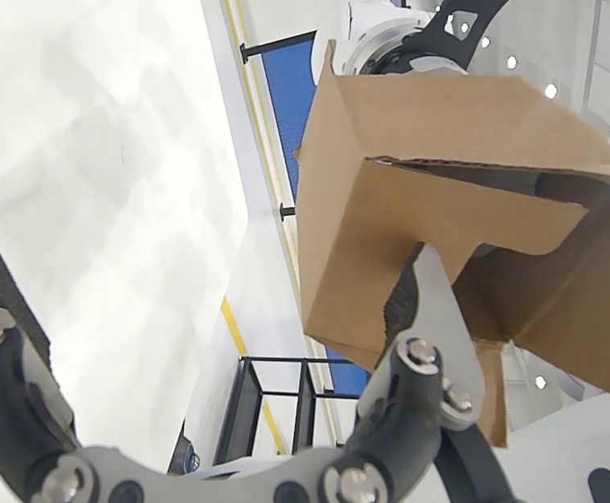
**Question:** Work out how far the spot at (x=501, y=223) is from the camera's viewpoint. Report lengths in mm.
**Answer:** 128

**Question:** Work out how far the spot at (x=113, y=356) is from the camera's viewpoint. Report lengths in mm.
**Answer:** 309

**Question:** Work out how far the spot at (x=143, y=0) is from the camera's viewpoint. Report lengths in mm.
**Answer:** 378

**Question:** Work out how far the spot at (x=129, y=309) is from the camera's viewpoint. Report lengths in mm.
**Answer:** 337

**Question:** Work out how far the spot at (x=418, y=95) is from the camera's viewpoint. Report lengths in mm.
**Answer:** 149

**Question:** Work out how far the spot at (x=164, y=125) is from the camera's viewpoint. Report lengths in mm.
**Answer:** 420

